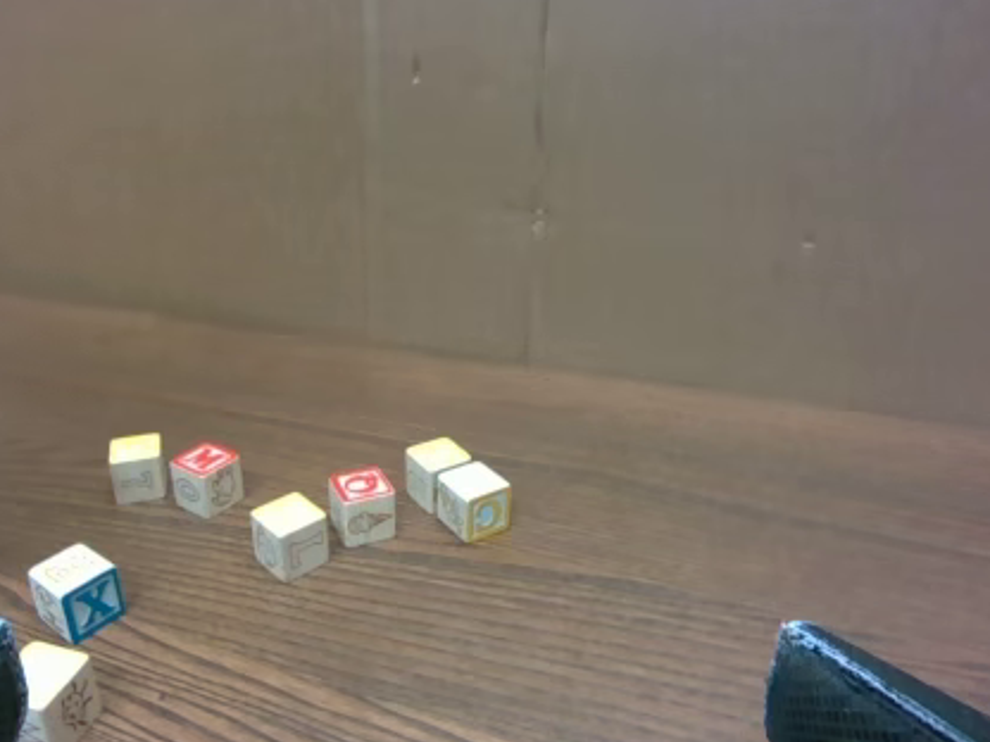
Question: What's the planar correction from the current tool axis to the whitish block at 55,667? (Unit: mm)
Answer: Go 136 mm to the left and 164 mm down.

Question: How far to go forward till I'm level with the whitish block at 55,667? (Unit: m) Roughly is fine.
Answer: Still 0.16 m.

